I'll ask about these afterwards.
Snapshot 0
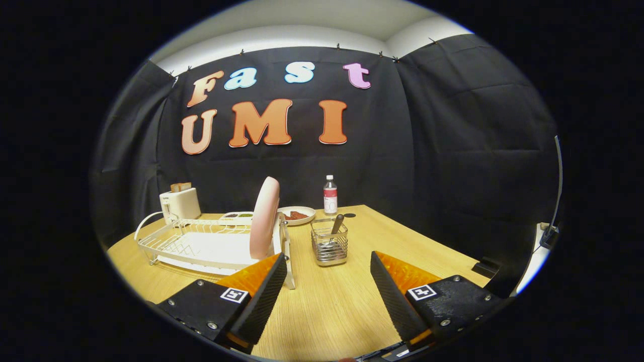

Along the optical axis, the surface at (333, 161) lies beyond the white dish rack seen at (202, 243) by 49 cm.
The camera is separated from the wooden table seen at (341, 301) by 20 cm.
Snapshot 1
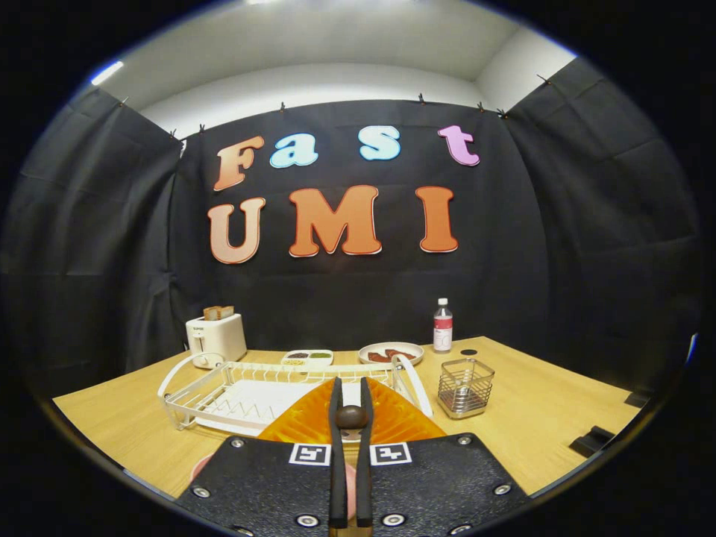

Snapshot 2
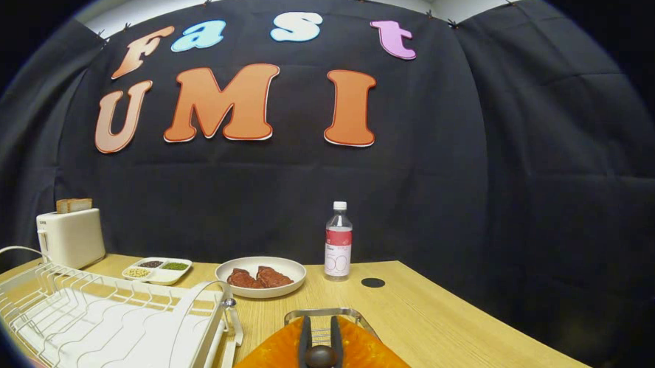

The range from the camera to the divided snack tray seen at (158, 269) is 41 cm.
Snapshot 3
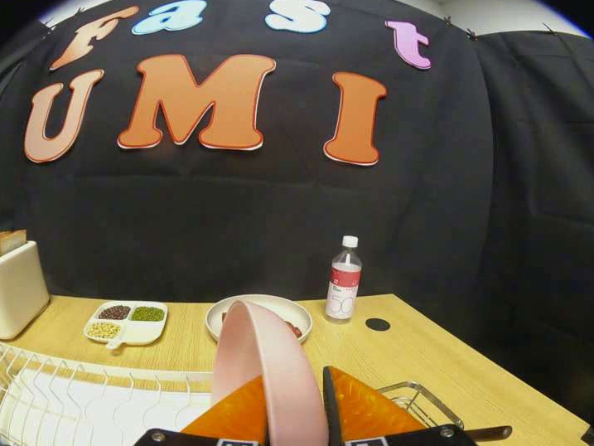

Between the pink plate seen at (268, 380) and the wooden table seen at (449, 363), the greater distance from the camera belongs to the wooden table.
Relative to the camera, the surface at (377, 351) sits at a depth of 40 cm.
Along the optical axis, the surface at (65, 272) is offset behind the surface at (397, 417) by 43 cm.
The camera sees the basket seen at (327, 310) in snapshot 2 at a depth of 33 cm.
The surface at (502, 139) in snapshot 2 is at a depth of 67 cm.
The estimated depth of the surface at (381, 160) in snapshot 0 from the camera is 89 cm.
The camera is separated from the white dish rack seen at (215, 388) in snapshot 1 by 41 cm.
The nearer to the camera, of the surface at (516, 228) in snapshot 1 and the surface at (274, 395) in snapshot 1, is the surface at (274, 395) in snapshot 1.
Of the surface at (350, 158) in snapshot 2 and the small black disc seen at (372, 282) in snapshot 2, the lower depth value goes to the small black disc seen at (372, 282) in snapshot 2.
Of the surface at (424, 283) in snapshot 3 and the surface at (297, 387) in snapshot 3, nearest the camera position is the surface at (297, 387) in snapshot 3.
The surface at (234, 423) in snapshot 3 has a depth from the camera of 7 cm.
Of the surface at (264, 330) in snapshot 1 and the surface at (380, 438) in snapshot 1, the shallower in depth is the surface at (380, 438) in snapshot 1.
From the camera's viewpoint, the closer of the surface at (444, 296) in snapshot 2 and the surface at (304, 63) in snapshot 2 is the surface at (444, 296) in snapshot 2.
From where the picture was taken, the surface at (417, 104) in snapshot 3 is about 66 cm away.
